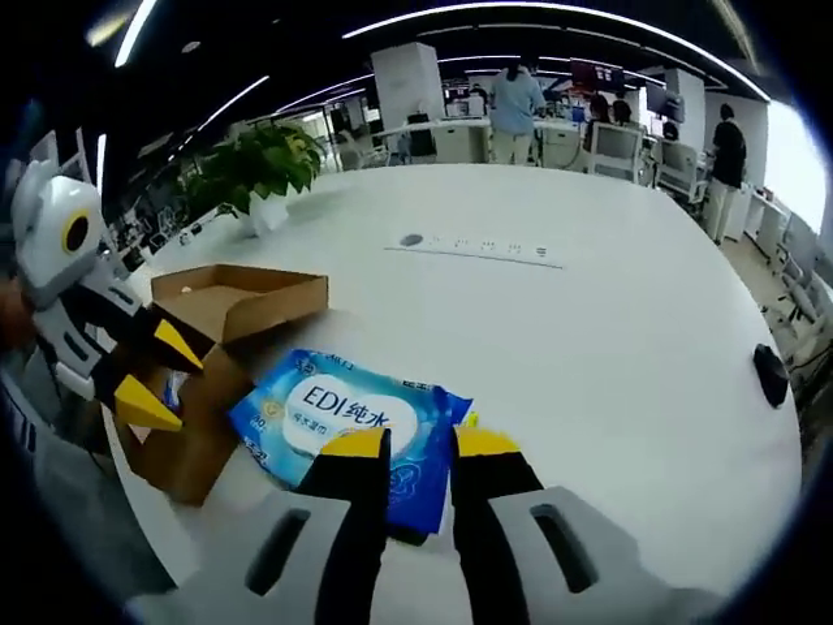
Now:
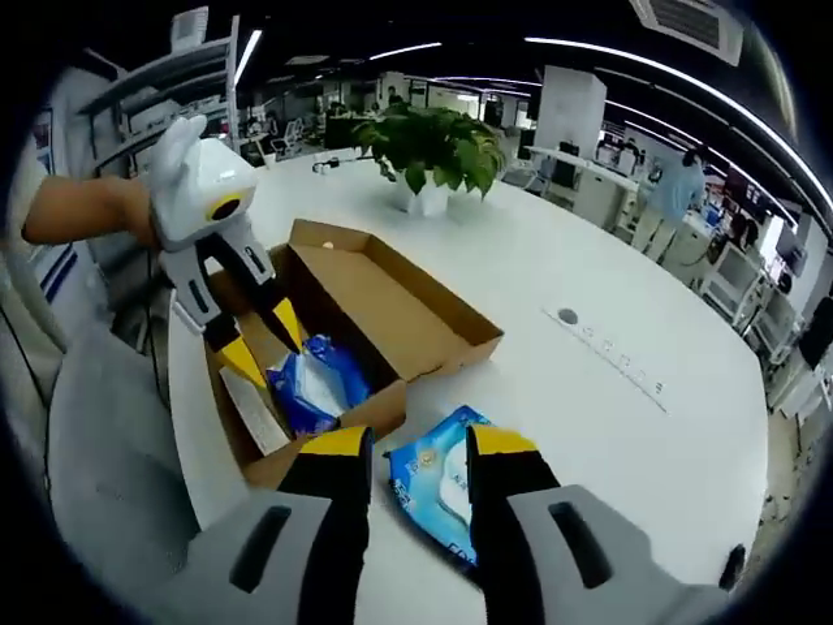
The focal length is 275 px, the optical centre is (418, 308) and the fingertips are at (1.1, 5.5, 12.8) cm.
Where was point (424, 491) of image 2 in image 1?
[277, 442]
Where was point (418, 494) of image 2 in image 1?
[272, 447]
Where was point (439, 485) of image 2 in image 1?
[282, 428]
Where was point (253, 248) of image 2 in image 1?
[117, 286]
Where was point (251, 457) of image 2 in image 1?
[160, 472]
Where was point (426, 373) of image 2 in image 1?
[246, 337]
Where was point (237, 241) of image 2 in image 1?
[100, 285]
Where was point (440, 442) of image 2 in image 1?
[277, 389]
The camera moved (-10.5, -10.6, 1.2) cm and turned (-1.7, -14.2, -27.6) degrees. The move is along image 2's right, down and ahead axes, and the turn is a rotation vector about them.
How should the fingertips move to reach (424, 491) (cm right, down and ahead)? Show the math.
Same point in image 1: (277, 442)
Lens distortion: too large to triangulate
Depth: about 18.8 cm
Right of the camera: about 0.6 cm
Down from the camera: about 15.0 cm
From the fingertips = (right, down, depth) - fingertips = (0.6, 15.0, 18.8) - (1.1, 5.5, 12.8) = (-0.5, 9.5, 6.0) cm
Between the fingers? no
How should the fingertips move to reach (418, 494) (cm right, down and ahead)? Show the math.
Same point in image 1: (272, 447)
Lens distortion: too large to triangulate
Depth: about 18.7 cm
Right of the camera: about 0.0 cm
Down from the camera: about 15.2 cm
From the fingertips = (right, down, depth) - fingertips = (0.0, 15.2, 18.7) - (1.1, 5.5, 12.8) = (-1.1, 9.7, 5.9) cm
Between the fingers? no
